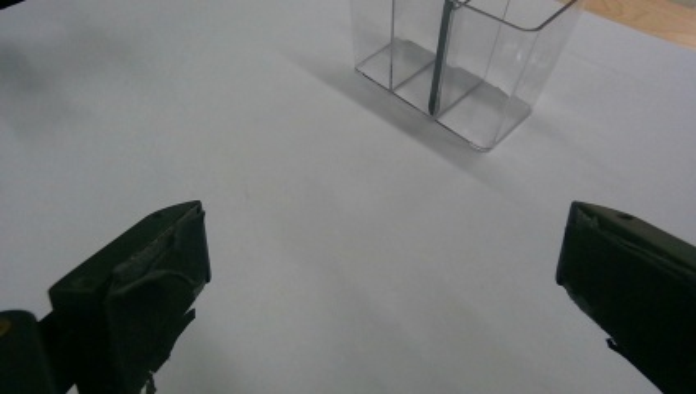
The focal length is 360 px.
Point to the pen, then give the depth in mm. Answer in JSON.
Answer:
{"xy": [439, 63], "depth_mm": 209}

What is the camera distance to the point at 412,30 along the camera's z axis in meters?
0.209

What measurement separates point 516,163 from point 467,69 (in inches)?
2.78

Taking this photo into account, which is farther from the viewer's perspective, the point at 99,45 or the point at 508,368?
the point at 99,45

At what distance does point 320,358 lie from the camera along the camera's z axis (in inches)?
6.81

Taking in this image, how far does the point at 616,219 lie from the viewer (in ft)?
0.247

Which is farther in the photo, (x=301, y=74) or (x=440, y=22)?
(x=301, y=74)

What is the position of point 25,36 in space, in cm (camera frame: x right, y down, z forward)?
(-31.5, -15.6, 34.8)

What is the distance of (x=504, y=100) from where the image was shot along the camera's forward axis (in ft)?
0.639

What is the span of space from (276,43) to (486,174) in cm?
21.2

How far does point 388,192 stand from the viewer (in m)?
0.222

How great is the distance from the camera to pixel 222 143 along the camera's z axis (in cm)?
25.4

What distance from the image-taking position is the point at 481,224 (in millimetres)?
206

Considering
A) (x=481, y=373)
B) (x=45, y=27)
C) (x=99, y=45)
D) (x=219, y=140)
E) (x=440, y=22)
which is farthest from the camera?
(x=45, y=27)

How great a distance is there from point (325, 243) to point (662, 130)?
0.231 meters

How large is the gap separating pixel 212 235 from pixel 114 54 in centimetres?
22.8

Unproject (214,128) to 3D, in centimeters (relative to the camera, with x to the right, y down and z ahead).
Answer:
(-9.8, -5.0, 26.2)

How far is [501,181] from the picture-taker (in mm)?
220
